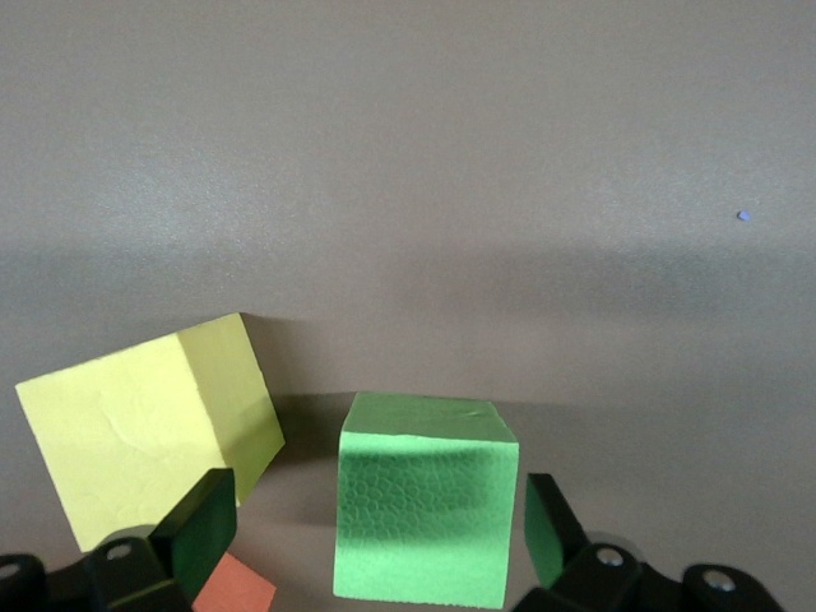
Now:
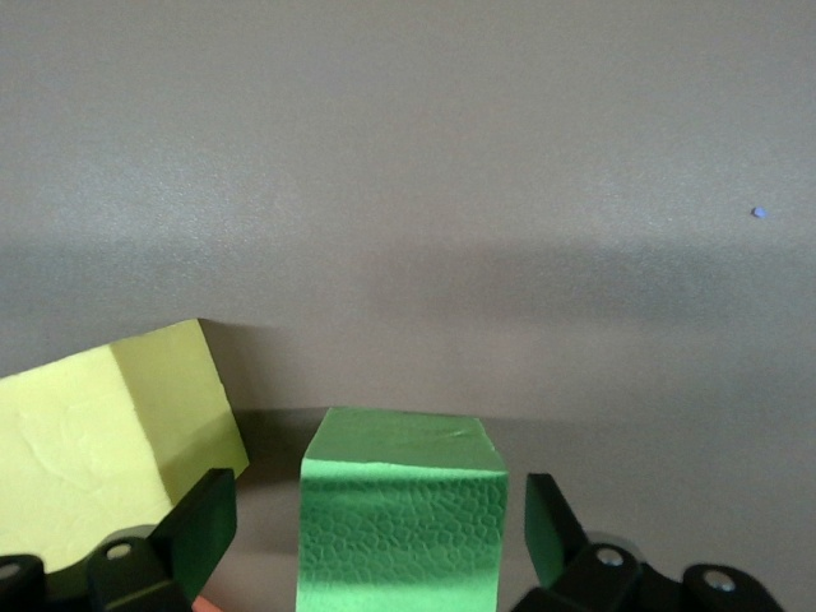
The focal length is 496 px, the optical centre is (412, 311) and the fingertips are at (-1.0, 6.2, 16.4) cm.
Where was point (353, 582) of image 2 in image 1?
[384, 538]
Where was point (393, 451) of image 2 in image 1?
[418, 427]
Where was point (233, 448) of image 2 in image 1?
[272, 428]
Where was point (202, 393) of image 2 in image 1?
[246, 378]
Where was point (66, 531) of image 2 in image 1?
[139, 493]
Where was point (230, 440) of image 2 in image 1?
[269, 421]
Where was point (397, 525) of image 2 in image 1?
[423, 489]
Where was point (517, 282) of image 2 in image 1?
[525, 279]
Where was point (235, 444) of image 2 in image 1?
[273, 425]
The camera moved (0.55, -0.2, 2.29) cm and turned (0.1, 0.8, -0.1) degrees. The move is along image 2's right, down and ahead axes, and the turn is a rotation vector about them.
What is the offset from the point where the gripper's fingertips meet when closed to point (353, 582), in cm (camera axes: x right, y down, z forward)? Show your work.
Match in image 1: (384, 538)
Lens distortion: small
With the camera's turn undone = (384, 538) rotated by (-0.1, -0.8, 0.1) degrees = (377, 539)
Parallax in y = 539 − 582 = -43 px
Pixels from centre = 539 − 311 = 228 px
Depth = (focal length × move down − pixels from centre × move ahead) ÷ parallax = (496 × (-0.2) − 228 × 2.29) ÷ (-43) = (-99.2 − 522.12) ÷ (-43) = -621.32 ÷ (-43) = 14.4 cm
Right of the camera = (x − centre x) × depth ÷ focal length = (353 − 412) × 14.4 ÷ 496 = -1.7 cm
Down from the camera = (y − centre y) × depth ÷ focal length = (582 − 311) × 14.4 ÷ 496 = 7.9 cm
Offset = (right, down, depth) − fingertips = (-1.7, 7.9, 14.4) − (-1.0, 6.2, 16.4) = (-0.7, 1.7, -2.0) cm
Between the fingers? maybe
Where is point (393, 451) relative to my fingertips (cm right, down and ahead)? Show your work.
Match in image 1: (418, 427)
Lens distortion: small
With the camera's turn undone = (418, 427) rotated by (-0.1, -0.8, 0.1) degrees = (411, 428)
Parallax in y = 428 − 451 = -23 px
Pixels from centre = 428 − 311 = 117 px
Depth = (focal length × move down − pixels from centre × move ahead) ÷ parallax = (496 × (-0.2) − 117 × 2.29) ÷ (-23) = (-99.2 − 267.93) ÷ (-23) = -367.13 ÷ (-23) = 16.0 cm
Right of the camera = (x − centre x) × depth ÷ focal length = (393 − 412) × 16.0 ÷ 496 = -0.6 cm
Down from the camera = (y − centre y) × depth ÷ focal length = (451 − 311) × 16.0 ÷ 496 = 4.5 cm
Offset = (right, down, depth) − fingertips = (-0.6, 4.5, 16.0) − (-1.0, 6.2, 16.4) = (0.4, -1.7, -0.4) cm
Between the fingers? maybe
